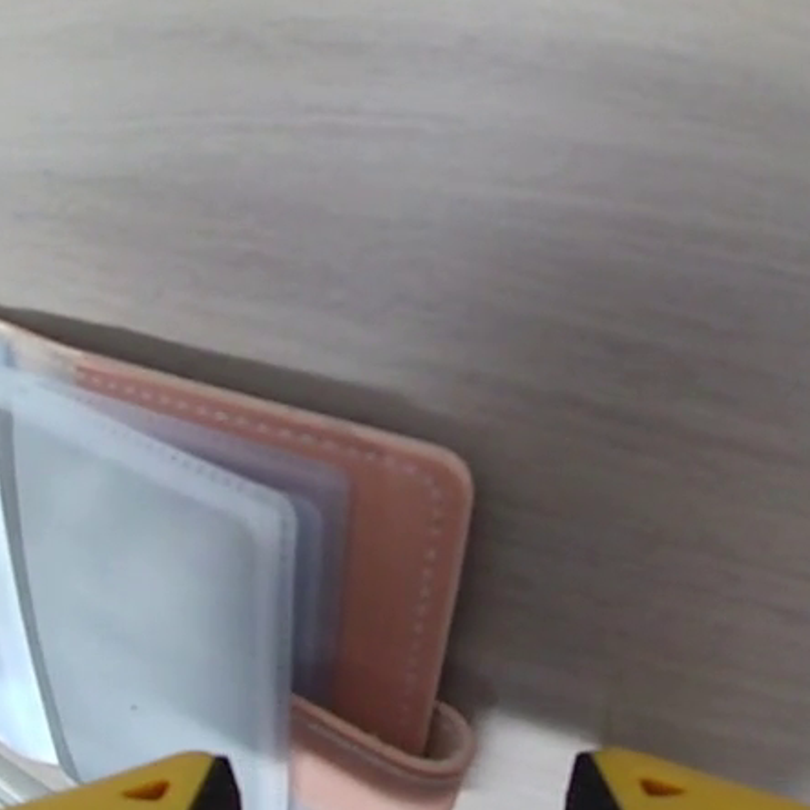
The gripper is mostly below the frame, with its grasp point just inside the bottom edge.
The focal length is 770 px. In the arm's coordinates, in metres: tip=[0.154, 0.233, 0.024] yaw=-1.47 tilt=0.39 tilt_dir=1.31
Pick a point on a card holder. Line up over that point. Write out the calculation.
Card holder: pixel (382, 754)
Going straight down, the gripper lands at: (460, 742)
Offset right in the image ≈ -0.010 m
Offset up in the image ≈ -0.001 m
Image right, in the arm's axes = (cos(yaw), sin(yaw)) = (cos(-1.47), sin(-1.47)) = (0.101, -0.995)
Image up, in the arm's axes = (-sin(yaw), cos(yaw)) = (0.995, 0.101)
Move = offset right × image right + offset up × image up = -0.010 × (0.101, -0.995) + (-0.001) × (0.995, 0.101) = (-0.002, 0.010) m
Goal = tip + move = (0.154, 0.233) + (-0.002, 0.010) = (0.152, 0.243) m
Distance to move = √((-0.002)² + 0.010²) = 0.010 m
Lined up to begin with (within 0.02 m)? 0.010 < 0.02, so yes
